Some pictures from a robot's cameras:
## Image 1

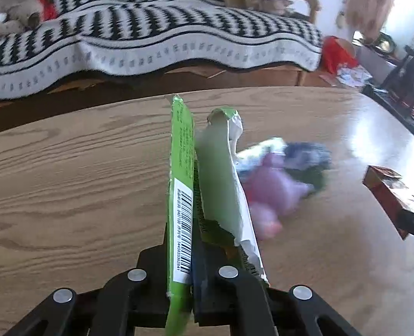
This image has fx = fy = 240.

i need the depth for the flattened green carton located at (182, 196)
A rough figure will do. 9 cm
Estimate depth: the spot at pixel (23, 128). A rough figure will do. 28 cm
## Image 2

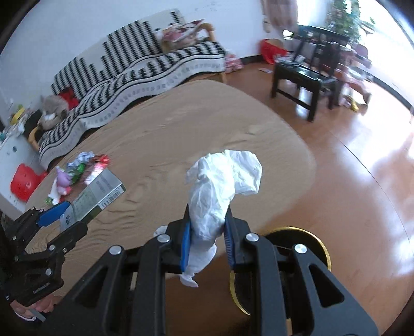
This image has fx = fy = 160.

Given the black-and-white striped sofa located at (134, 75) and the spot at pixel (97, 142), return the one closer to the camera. the spot at pixel (97, 142)
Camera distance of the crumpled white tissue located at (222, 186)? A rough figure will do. 10 cm
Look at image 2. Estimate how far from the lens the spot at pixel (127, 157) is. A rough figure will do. 33 cm
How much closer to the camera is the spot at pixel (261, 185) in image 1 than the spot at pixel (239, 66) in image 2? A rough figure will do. 136 cm
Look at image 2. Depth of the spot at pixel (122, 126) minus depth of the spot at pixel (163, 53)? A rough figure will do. -65 cm
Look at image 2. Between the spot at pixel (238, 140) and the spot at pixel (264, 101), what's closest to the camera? the spot at pixel (238, 140)
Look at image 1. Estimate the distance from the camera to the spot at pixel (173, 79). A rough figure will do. 82 cm
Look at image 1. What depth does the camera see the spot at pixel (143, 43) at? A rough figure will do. 68 cm
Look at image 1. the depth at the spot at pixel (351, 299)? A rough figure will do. 17 cm
